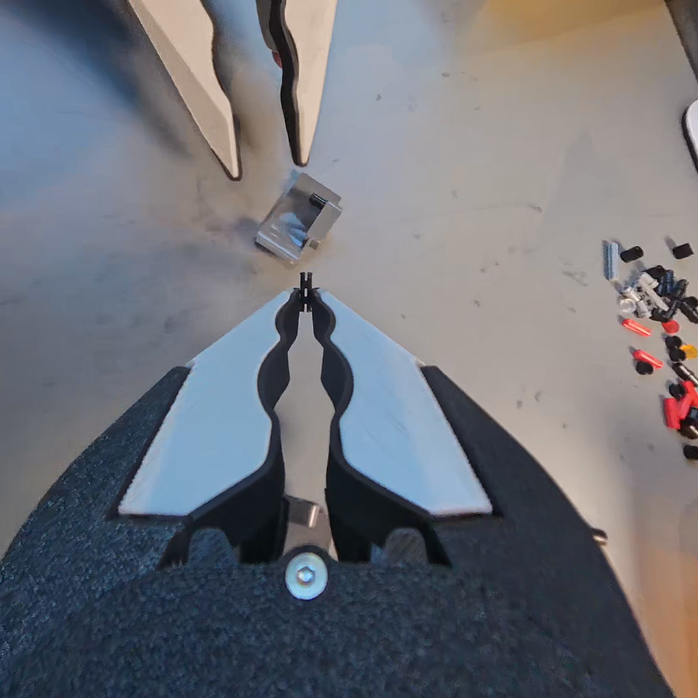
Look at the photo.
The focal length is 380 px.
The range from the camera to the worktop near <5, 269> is 13.9 centimeters.
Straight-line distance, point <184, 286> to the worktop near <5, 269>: 7.0 centimeters.
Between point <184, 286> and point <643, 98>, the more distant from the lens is point <643, 98>.
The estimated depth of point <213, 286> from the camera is 16.5 centimeters.
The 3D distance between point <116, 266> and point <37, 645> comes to 14.3 centimeters.
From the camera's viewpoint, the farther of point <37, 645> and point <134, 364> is point <134, 364>.
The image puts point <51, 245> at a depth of 14.6 centimeters.
